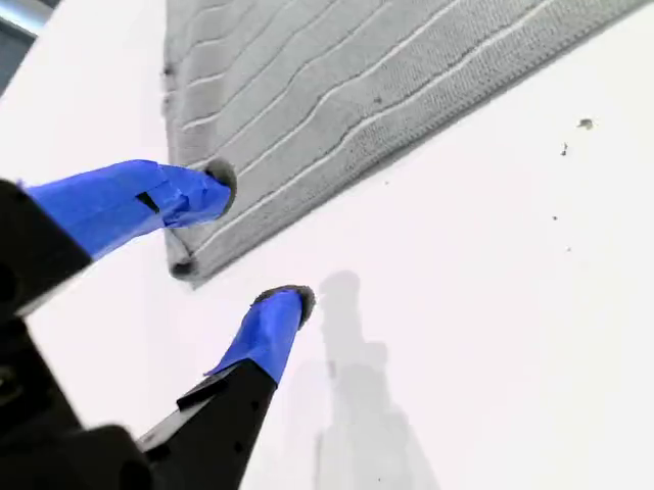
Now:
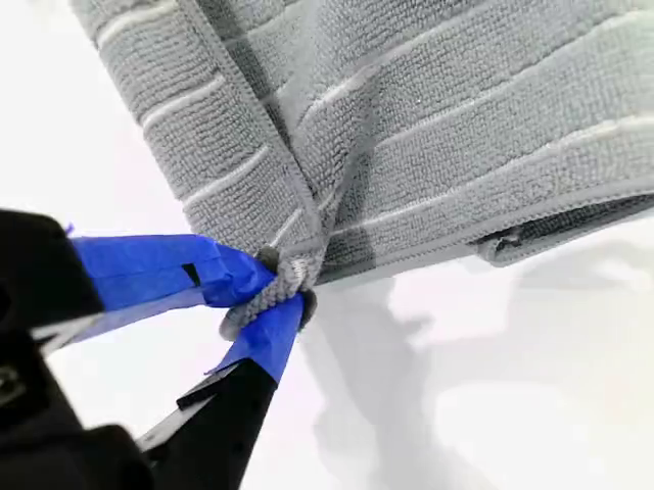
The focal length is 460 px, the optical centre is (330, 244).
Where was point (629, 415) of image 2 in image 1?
[292, 414]
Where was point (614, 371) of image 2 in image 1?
[289, 374]
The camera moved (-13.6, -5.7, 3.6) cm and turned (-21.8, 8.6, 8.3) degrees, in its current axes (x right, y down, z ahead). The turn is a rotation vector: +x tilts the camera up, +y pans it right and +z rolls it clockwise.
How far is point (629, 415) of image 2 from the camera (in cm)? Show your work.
Same point in image 1: (292, 414)
Lens distortion: small
With the camera's turn undone = (292, 414) rotated by (21.8, -8.6, -8.3) degrees = (237, 242)
Disparity in x = 237 - 629 = -392 px
Pixels from centre = 237 - 330 = -93 px
Depth = (focal length · move right - pixels from centre · move ahead) / disparity = (460 · (-13.6) - (-93) · 3.6) / (-392) = (-6256 - (-334.8)) / (-392) = -5921.2 / (-392) = 15.1 cm
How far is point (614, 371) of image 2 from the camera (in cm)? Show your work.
Same point in image 1: (289, 374)
Lens distortion: small
With the camera's turn undone = (289, 374) rotated by (21.8, -8.6, -8.3) degrees = (227, 206)
Disparity in x = 227 - 614 = -387 px
Pixels from centre = 227 - 330 = -103 px
Depth = (focal length · move right - pixels from centre · move ahead) / disparity = (460 · (-13.6) - (-103) · 3.6) / (-387) = (-6256 - (-370.8)) / (-387) = -5885.2 / (-387) = 15.2 cm
